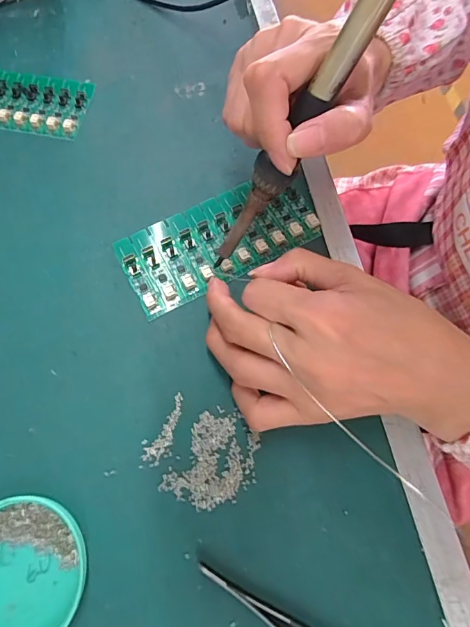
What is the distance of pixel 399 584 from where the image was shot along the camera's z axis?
0.23 m

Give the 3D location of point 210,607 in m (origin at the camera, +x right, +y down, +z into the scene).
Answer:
(-0.015, 0.142, 0.222)

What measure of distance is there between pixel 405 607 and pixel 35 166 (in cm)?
35.2

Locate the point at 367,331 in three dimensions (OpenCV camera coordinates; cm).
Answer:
(6.1, 0.6, 20.6)

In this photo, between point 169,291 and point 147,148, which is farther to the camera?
point 147,148

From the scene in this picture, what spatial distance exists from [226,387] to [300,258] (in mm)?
89

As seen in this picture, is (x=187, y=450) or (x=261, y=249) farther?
(x=261, y=249)

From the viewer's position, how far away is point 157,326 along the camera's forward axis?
260mm

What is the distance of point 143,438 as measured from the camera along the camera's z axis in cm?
24.0

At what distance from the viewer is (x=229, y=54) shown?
339 mm

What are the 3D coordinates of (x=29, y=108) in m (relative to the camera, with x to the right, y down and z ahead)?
(-0.172, -0.171, 0.301)

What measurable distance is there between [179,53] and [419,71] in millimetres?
202

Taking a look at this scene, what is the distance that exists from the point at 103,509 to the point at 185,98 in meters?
0.30

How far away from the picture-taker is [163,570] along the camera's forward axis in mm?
223

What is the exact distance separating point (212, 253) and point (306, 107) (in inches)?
4.68

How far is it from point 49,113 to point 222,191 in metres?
0.16

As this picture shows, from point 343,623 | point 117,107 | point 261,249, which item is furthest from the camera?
point 117,107

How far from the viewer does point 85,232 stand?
27.5cm

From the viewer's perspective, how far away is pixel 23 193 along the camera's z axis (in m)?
0.28

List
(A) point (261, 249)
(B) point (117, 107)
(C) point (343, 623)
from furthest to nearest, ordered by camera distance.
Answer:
1. (B) point (117, 107)
2. (A) point (261, 249)
3. (C) point (343, 623)

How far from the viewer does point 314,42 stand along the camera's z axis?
0.17 meters

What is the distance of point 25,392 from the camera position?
0.787 ft

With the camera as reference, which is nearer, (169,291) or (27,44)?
(169,291)
